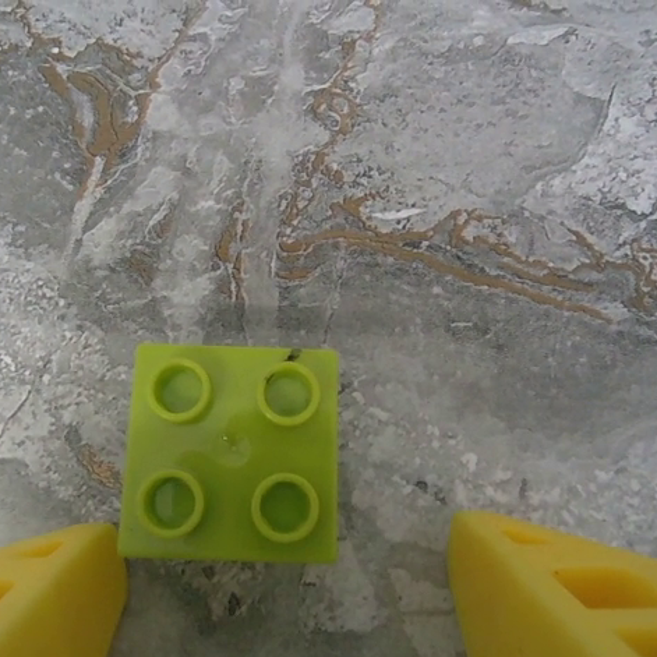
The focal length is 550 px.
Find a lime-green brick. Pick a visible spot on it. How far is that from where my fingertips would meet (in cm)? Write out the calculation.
Where the fingertips would meet: at (280, 541), depth ~ 9.3 cm
Lime-green brick: at (230, 474), depth ~ 7.9 cm
Forward = object depth - fingertip depth = 7.9 - 9.3 = -1.4 cm
Right of the fingertips ~ -0.7 cm
Down from the fingertips ~ -1.5 cm
Straight-line distance = sqrt(forward**2 + right**2 + down**2) = sqrt((-1.4)**2 + (-0.7)**2 + (-1.5)**2) = 2.2 cm
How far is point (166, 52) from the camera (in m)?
0.122
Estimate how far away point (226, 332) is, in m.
0.105
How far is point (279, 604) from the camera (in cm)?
9.3
